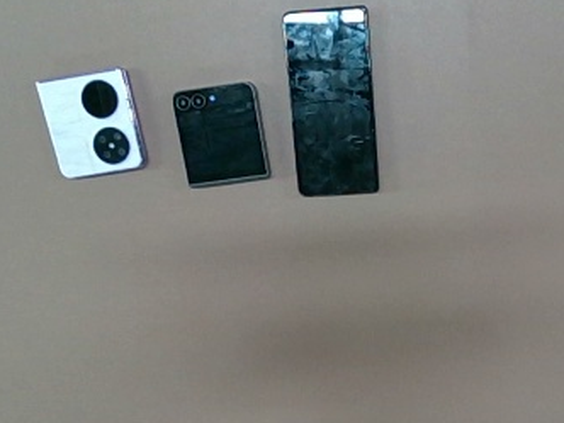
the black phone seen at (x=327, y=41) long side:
15.6 cm.
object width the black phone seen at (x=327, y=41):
7.0 cm.
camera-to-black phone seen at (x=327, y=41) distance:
55.3 cm.
